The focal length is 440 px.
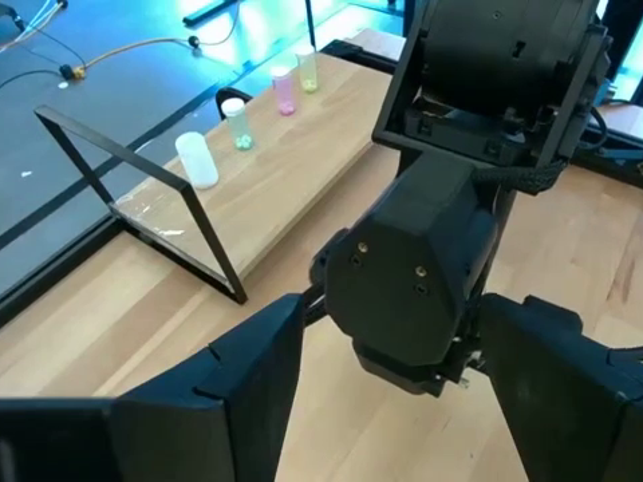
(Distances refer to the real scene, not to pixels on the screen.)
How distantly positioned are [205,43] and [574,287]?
104.23 inches

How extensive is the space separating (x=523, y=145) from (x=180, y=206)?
0.414 meters

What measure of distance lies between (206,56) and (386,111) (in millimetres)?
2594

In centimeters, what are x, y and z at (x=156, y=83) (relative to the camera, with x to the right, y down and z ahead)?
(-87.3, -83.5, 236.2)

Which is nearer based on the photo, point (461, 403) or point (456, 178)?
point (456, 178)

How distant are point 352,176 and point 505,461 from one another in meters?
0.375

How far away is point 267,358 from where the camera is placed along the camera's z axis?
0.261 ft

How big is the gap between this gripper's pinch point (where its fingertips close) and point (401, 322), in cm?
7.4

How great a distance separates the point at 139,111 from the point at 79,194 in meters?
0.568

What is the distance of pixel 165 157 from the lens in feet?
6.423

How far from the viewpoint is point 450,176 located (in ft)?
0.560

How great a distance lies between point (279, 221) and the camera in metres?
0.486

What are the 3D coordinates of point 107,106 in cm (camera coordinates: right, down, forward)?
(-107.4, -67.9, 225.9)

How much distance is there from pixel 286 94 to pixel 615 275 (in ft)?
1.513

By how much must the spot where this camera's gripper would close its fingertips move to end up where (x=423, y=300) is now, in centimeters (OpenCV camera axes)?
(2.2, 0.3, 5.7)

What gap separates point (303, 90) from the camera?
63.6 cm

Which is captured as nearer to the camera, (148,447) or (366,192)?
(148,447)

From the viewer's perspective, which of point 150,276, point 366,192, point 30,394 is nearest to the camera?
point 30,394

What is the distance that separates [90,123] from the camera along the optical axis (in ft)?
7.156

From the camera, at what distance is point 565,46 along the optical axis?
0.161 metres

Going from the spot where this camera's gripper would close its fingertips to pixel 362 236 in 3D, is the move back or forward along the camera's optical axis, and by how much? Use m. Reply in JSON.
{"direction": "forward", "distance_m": 0.057}

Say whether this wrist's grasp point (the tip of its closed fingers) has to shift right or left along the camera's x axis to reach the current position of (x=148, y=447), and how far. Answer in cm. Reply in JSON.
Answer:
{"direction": "left", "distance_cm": 3.5}

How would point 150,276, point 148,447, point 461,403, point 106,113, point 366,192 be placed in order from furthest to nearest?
point 106,113, point 366,192, point 150,276, point 461,403, point 148,447

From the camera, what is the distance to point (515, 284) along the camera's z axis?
0.458 metres

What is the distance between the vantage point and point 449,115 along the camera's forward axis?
0.202m

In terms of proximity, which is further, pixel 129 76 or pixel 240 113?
pixel 129 76

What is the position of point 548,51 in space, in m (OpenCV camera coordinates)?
(0.089, -0.074, 0.163)
